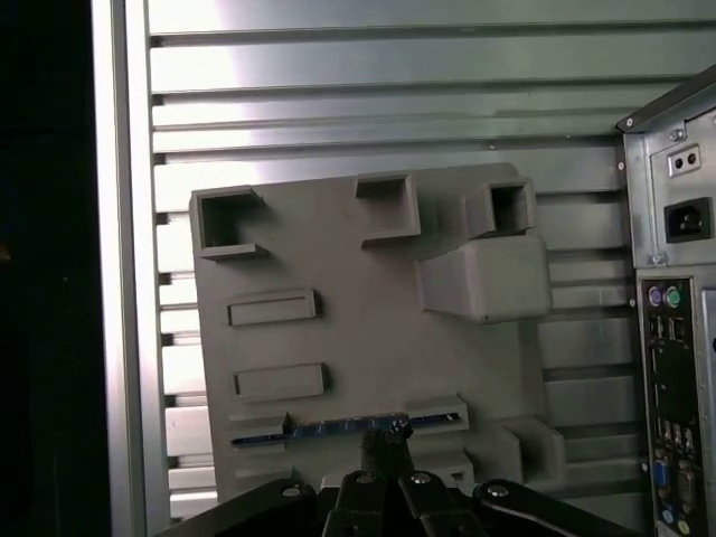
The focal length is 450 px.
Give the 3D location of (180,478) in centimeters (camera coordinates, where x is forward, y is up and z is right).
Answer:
(28.4, -13.1, -11.3)

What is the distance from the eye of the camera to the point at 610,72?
1.000 feet

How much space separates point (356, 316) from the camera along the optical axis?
0.936 ft

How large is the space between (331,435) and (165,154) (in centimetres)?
21.1

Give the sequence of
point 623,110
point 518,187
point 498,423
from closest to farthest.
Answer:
point 518,187
point 498,423
point 623,110

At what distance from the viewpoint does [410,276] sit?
287 millimetres

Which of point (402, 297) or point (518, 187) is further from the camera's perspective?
point (402, 297)

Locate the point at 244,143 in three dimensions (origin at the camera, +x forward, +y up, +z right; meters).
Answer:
(0.293, 0.087, -0.074)

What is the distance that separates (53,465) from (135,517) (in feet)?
3.211

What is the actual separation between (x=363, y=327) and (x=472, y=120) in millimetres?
158

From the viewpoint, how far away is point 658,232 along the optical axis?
28.5 cm

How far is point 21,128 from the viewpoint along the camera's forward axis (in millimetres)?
1061

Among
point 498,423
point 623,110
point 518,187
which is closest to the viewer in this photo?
point 518,187

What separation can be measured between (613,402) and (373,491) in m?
0.259

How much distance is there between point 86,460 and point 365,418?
1047 mm

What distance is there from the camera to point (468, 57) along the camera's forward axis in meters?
0.301

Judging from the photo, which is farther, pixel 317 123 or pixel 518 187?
pixel 317 123

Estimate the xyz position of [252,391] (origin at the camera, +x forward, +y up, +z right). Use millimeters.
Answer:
(272, -71, -64)

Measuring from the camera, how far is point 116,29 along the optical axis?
0.964ft

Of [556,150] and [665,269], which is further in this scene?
[556,150]

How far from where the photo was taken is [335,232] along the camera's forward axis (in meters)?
0.286

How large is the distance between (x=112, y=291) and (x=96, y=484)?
3.259 feet

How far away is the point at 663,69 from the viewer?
307 millimetres
